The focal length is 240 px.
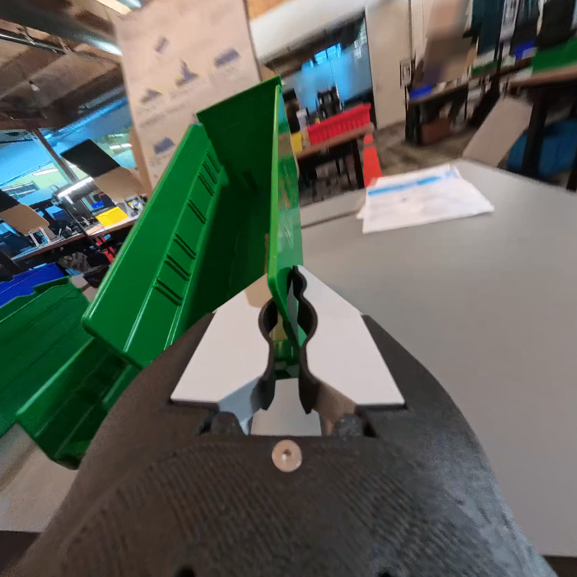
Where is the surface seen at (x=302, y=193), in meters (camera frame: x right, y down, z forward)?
(0.223, -1.488, 3.786)

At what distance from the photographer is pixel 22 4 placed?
85.88 inches

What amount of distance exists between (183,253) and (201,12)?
0.586 m

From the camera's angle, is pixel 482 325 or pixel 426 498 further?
pixel 482 325

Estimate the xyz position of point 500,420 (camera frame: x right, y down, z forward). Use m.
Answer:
(0.164, 0.102, 0.187)

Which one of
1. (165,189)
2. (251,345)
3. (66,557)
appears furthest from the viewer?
(165,189)

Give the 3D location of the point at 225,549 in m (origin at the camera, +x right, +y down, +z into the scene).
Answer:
(-0.010, 0.042, 0.039)

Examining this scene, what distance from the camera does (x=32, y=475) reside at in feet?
0.928

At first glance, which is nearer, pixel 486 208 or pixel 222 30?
pixel 486 208

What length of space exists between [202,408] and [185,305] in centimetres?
13.3

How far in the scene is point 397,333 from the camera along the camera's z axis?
282 millimetres

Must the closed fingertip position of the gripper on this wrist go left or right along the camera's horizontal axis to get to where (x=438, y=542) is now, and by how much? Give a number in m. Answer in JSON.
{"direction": "right", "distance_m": 0.024}

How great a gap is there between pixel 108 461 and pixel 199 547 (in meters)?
0.028

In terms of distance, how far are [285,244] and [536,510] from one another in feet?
0.728

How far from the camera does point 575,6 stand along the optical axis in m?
0.681

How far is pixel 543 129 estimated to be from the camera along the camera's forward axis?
1750 millimetres

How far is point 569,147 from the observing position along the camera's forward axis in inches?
69.87

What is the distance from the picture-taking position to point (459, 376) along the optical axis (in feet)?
0.730

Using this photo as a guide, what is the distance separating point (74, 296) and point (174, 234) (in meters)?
0.433

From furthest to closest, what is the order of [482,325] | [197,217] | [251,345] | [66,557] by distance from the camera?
[482,325], [197,217], [251,345], [66,557]

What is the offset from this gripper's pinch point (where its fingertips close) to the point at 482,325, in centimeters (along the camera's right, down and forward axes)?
(20.5, 5.3, 10.3)

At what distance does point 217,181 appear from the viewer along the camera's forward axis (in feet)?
0.901

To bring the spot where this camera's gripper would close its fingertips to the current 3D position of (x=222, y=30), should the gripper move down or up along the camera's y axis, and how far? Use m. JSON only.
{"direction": "up", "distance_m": 0.474}

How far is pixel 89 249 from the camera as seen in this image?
87.16 inches

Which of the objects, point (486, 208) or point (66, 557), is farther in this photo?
point (486, 208)

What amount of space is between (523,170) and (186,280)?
2791 millimetres

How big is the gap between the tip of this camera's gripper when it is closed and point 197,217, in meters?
0.121
